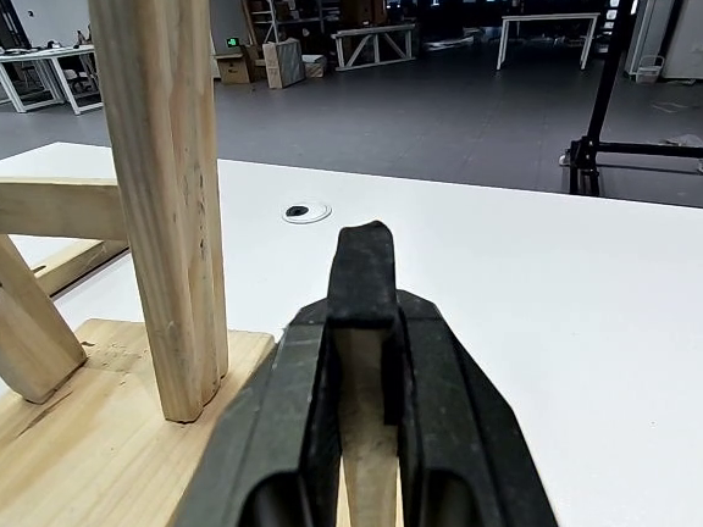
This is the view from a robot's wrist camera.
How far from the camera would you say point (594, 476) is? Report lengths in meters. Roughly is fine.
0.18 metres or so.
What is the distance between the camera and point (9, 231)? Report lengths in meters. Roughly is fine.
The camera is 0.17 metres from point (9, 231).
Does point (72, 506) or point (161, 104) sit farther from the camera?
It would be point (72, 506).
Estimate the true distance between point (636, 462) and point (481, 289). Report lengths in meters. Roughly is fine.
About 0.15 metres.
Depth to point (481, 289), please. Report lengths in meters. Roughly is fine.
0.30 metres from the camera.
